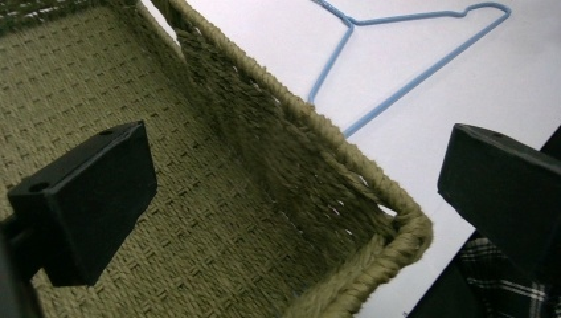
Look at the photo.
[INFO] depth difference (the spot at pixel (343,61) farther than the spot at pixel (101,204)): 0.235 m
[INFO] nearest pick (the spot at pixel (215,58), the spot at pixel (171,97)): The spot at pixel (215,58)
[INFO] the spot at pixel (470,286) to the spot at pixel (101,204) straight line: 0.308 m
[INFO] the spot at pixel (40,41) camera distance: 0.278 m
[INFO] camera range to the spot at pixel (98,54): 0.275 m
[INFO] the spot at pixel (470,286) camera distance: 0.260 m
